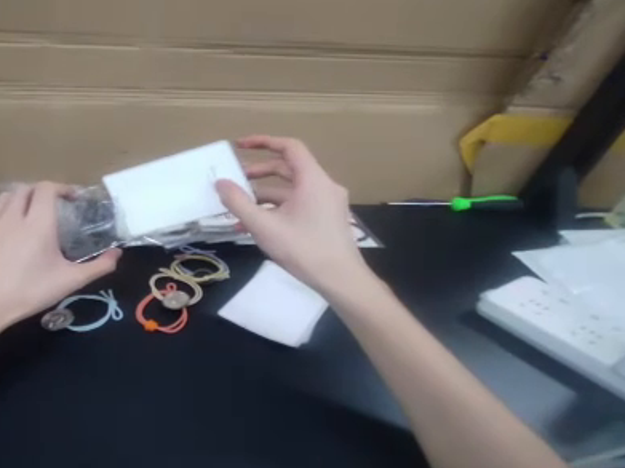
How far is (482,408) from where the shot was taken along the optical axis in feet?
1.07

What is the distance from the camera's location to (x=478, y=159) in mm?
683

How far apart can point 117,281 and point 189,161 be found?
163 mm

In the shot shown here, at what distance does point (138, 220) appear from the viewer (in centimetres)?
36.9

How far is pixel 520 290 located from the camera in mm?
519

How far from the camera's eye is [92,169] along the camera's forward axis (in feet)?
1.65

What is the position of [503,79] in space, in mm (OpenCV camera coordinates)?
(209, -236, 631)

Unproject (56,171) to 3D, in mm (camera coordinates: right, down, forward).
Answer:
(-279, -91, 489)

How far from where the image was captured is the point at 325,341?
424mm

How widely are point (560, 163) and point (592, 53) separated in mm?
178

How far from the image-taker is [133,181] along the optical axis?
1.189 ft

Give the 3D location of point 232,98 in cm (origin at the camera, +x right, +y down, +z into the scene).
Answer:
(-8.4, -19.2, 51.2)

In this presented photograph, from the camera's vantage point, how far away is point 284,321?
42.8 cm

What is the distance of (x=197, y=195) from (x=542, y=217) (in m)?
0.49

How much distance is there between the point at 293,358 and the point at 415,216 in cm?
36.9

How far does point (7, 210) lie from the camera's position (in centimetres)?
31.8
